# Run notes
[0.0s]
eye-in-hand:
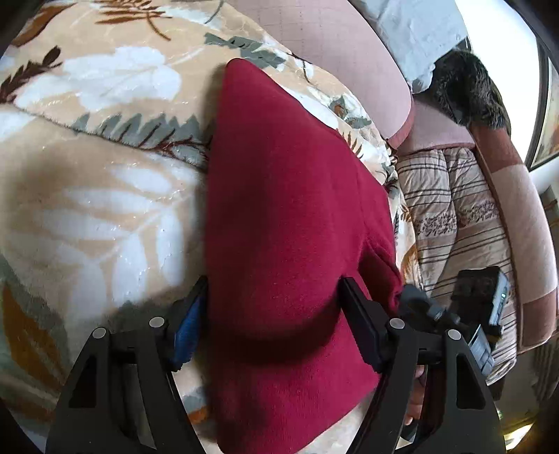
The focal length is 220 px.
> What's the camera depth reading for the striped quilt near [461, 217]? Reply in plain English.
The striped quilt near [461, 217] appears at a camera distance of 516 millimeters.
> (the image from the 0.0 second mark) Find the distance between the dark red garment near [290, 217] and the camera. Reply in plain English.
The picture puts the dark red garment near [290, 217] at a depth of 103 millimeters.
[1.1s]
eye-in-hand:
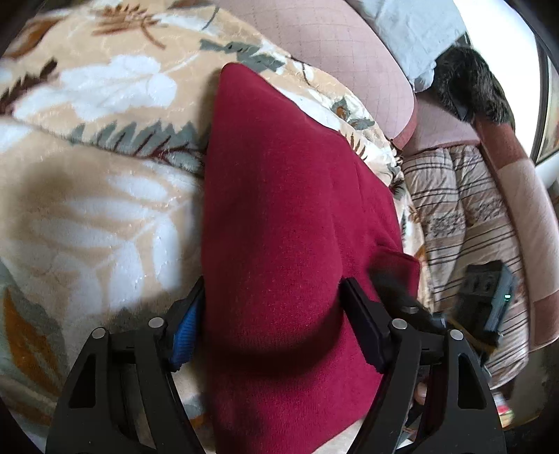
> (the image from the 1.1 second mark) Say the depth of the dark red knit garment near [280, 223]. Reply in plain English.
The camera depth at the dark red knit garment near [280, 223] is 100 millimeters.
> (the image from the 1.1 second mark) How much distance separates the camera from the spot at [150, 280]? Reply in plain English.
Along the camera's viewing axis, the spot at [150, 280] is 97 millimeters out.
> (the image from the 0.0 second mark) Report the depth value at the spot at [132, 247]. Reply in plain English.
In camera coordinates, the spot at [132, 247] has a depth of 93 millimeters.
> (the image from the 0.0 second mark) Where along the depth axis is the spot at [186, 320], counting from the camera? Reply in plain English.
The picture puts the spot at [186, 320] at a depth of 78 millimeters.
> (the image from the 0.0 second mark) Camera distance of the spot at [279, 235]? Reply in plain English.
Relative to the camera, the spot at [279, 235] sits at a depth of 100 millimeters.
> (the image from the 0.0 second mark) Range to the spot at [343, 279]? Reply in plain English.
From the lens, the spot at [343, 279] is about 108 millimeters away.
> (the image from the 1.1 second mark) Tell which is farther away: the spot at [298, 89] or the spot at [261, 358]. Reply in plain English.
Looking at the spot at [298, 89] and the spot at [261, 358], the one further back is the spot at [298, 89].
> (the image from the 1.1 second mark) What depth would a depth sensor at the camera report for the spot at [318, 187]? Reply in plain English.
Along the camera's viewing axis, the spot at [318, 187] is 115 millimeters out.
